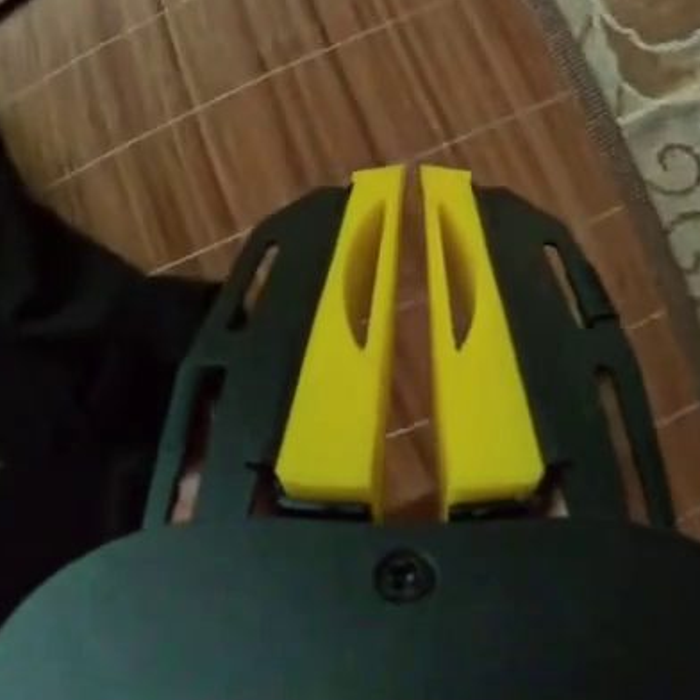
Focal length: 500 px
Operator: How far away does the surface at (202, 283) sit from the point where this was shot?
Robot: 31 centimeters.
Operator: How far away does the surface at (184, 61) sit from the point where this was shot?
Robot: 29 centimeters.
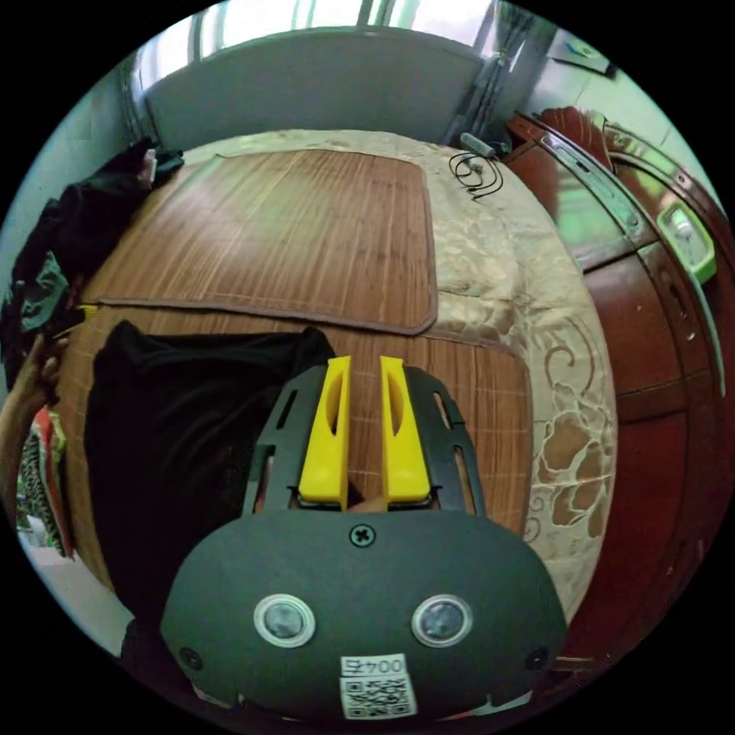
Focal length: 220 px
Operator: How far away does the surface at (388, 208) sit from the point where this was shot?
Robot: 53 centimeters.
Operator: How far away does the surface at (490, 472) sit from the point where this was shot?
Robot: 35 centimeters.
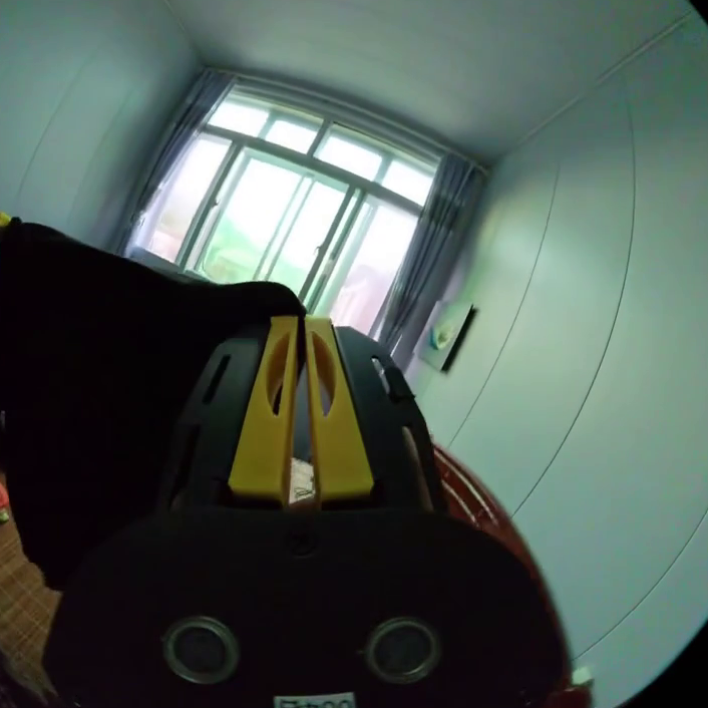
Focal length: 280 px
Operator: How far away does the surface at (352, 279) sit from the point where this was shot?
Robot: 303 centimeters.
Operator: How far away does the surface at (308, 81) sit from the point where this was shot?
Robot: 210 centimeters.
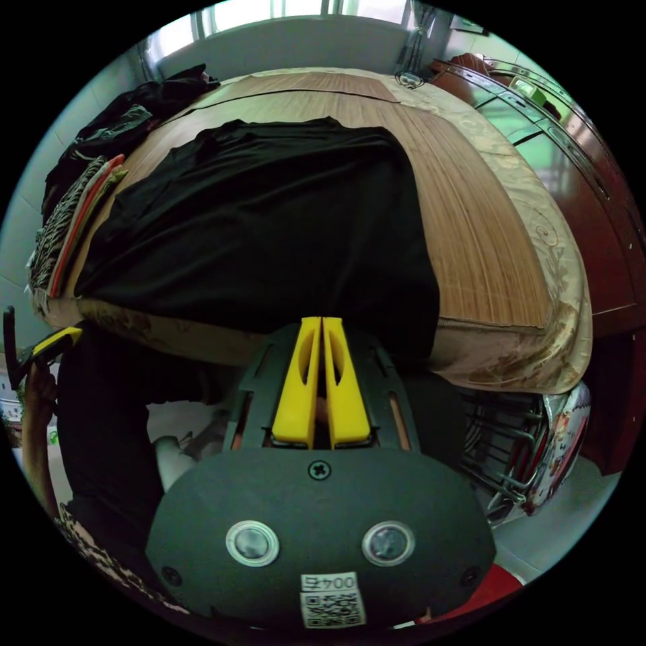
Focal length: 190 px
Operator: How far away does the surface at (344, 237) sit from the point where this was shot?
Robot: 21 centimeters.
Operator: How far away does the surface at (376, 181) sit from the point where this was shot?
Robot: 24 centimeters.
